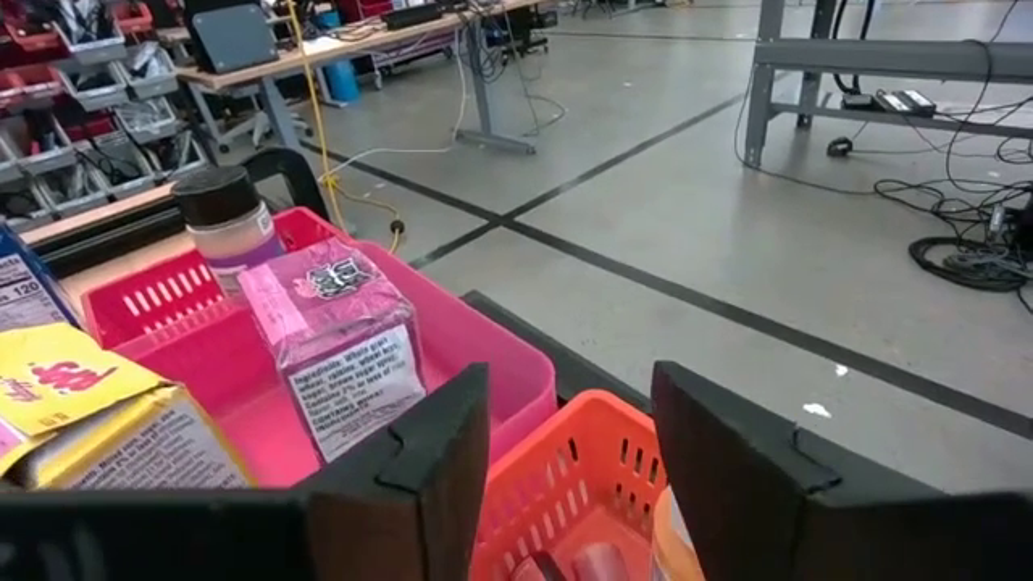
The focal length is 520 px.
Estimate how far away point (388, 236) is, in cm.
235.4
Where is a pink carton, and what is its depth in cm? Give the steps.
Location: (334, 315)
Edge pixels: (280, 370), (412, 309)
Span in the image = √((412 − 280)² + (370 − 309)²) = 145 px
Actual span ≈ 4.0 cm
Distance = focal length × actual span / span in the image = 520 × 4.0 / 145 = 14.3 cm
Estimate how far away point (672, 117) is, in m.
3.112
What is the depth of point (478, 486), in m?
0.091
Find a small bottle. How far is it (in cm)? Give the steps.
Location: (223, 208)
Edge pixels: (195, 245), (263, 205)
Span in the image = √((263 − 195)² + (245 − 205)²) = 79 px
Actual span ≈ 4.7 cm
Distance = focal length × actual span / span in the image = 520 × 4.7 / 79 = 30.9 cm
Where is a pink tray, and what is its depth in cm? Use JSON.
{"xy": [146, 315], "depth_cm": 35.6}
